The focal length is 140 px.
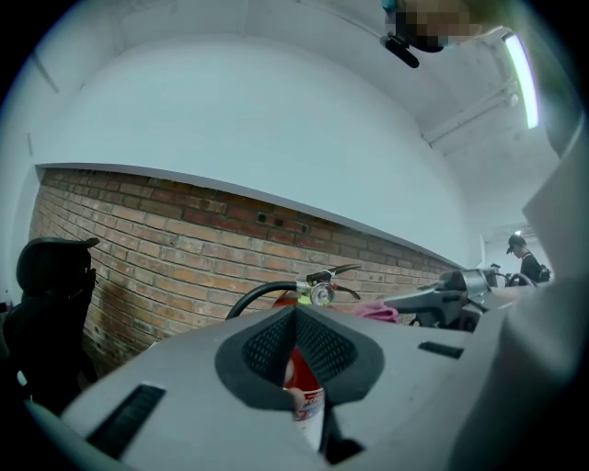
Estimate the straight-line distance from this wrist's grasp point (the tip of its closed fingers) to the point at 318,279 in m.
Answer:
0.105

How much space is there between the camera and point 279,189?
460 mm

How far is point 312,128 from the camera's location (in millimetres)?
523

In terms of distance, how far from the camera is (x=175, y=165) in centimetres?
35.8

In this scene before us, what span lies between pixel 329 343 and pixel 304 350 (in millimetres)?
37

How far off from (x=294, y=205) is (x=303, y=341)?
469mm

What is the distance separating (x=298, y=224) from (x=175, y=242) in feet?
1.737

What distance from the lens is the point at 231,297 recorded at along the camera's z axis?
1.649 ft

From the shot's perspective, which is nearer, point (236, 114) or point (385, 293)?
point (236, 114)

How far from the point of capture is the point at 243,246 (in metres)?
0.544

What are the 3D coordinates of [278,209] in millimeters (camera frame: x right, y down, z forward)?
(-69, -120, 604)

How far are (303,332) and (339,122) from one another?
84.9 centimetres

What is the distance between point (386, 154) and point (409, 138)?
583 millimetres

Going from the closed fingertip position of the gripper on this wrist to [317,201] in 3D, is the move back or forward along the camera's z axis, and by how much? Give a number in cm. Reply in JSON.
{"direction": "forward", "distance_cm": 38.7}

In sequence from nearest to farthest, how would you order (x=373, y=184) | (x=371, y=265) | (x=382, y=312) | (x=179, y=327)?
(x=382, y=312) < (x=179, y=327) < (x=373, y=184) < (x=371, y=265)

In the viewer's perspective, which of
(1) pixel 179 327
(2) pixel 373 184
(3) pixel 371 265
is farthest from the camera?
(3) pixel 371 265

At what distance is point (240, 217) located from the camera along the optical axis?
553mm

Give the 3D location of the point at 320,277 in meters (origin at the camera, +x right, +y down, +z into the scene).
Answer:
(0.042, 0.064, 0.212)

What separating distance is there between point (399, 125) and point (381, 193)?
90.0cm

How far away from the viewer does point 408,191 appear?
702 mm

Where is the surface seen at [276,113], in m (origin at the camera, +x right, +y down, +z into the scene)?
(-0.074, -0.527, 0.479)

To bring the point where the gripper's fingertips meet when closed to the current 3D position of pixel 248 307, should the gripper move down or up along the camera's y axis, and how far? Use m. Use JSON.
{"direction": "down", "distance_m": 0.237}

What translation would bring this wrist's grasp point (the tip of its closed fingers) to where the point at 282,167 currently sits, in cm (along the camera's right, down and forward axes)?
(-4.7, -30.0, 35.8)

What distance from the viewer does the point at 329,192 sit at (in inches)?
20.30

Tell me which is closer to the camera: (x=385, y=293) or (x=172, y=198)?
(x=172, y=198)

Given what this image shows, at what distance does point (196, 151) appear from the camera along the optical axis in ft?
1.253
